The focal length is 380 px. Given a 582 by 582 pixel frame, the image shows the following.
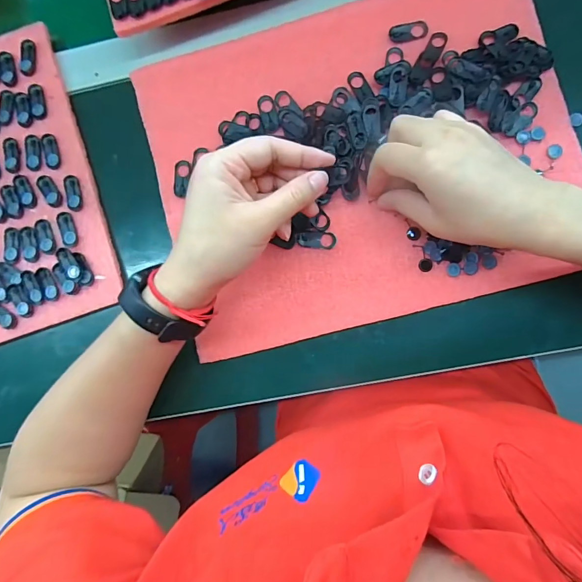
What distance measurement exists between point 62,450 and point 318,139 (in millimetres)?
297

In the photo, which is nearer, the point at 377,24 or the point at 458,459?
the point at 458,459

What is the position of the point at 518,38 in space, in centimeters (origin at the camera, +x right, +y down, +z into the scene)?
(18.3, -20.3, 27.2)

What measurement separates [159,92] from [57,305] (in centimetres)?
20.7

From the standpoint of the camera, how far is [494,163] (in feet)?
0.70

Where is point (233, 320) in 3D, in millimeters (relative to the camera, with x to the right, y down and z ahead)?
(-45, 23, 327)

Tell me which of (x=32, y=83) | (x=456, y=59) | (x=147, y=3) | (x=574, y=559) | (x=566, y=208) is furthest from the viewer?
(x=32, y=83)

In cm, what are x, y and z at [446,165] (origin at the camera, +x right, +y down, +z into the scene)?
(9.5, -7.6, 21.5)

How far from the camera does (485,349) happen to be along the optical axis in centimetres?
29.7

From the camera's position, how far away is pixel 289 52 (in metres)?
0.31

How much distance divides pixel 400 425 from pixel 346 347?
75 mm

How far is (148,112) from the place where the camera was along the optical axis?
345 mm

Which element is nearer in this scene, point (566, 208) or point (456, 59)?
point (566, 208)

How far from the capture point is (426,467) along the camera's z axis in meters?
0.23

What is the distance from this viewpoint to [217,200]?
0.24 meters

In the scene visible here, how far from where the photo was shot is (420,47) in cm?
28.9

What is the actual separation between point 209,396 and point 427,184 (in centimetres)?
24.8

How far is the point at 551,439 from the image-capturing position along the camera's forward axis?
0.748ft

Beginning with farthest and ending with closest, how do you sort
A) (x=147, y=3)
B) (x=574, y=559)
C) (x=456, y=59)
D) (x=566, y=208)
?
(x=147, y=3) > (x=456, y=59) > (x=566, y=208) > (x=574, y=559)

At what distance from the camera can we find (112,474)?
1.088 ft

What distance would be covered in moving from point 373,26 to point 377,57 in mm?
26

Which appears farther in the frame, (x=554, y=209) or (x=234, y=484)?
(x=234, y=484)

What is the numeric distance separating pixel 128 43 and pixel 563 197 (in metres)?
0.39
